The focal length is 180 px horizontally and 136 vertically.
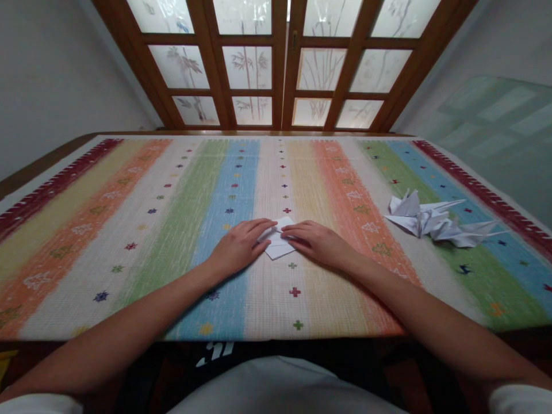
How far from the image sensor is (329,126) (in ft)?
6.805

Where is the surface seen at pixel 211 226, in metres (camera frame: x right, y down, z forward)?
(-0.153, 0.063, 0.421)

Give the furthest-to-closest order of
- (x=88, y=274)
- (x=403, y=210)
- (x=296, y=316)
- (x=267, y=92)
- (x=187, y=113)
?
(x=187, y=113), (x=267, y=92), (x=403, y=210), (x=88, y=274), (x=296, y=316)

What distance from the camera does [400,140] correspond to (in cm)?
76.9

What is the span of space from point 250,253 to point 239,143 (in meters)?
0.595

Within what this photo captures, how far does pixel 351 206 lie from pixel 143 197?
0.560m

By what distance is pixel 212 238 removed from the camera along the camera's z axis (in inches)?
15.70

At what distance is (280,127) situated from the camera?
6.910 feet

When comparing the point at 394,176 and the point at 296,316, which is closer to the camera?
the point at 296,316

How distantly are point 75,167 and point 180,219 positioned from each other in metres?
0.499

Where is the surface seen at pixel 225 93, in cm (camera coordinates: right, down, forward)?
(-49.1, -145.2, 173.6)

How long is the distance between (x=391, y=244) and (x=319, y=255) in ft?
0.640

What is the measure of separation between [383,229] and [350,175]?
25.3 centimetres

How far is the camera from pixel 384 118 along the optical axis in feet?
6.596

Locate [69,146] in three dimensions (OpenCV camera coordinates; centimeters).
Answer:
(-78.7, -30.7, 67.1)

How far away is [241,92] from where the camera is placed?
1.753 metres

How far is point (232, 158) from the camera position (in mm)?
627

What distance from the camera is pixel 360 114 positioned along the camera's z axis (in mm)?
1958

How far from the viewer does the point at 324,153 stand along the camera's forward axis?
0.664 m

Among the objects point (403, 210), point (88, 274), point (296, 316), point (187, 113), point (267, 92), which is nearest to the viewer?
point (296, 316)

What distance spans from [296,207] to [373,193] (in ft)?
0.770

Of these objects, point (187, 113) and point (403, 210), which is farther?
point (187, 113)
